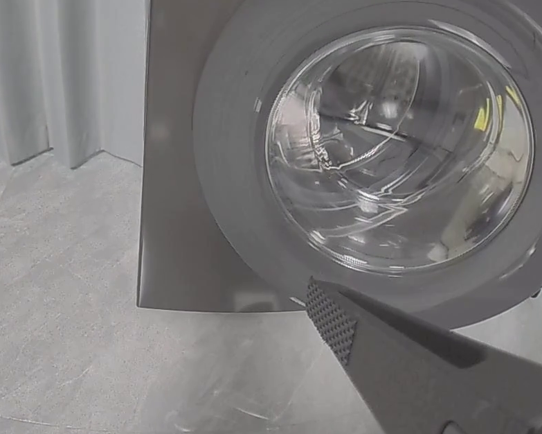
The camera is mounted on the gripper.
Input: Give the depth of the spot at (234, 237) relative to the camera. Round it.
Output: 57 centimetres.
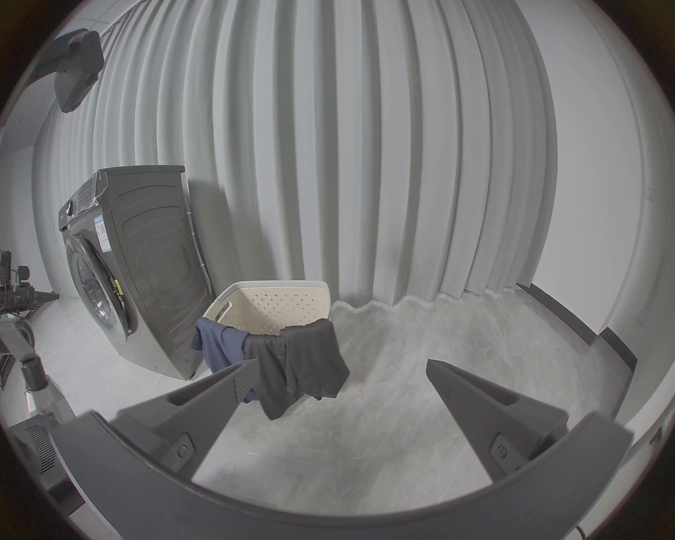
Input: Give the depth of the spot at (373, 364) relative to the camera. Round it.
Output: 71 centimetres.
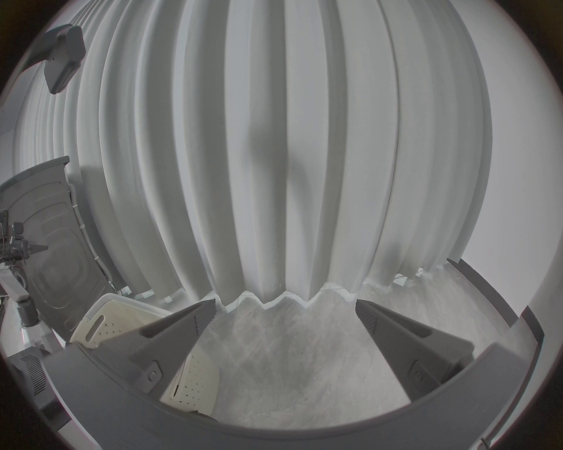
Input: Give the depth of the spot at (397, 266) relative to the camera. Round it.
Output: 66 centimetres.
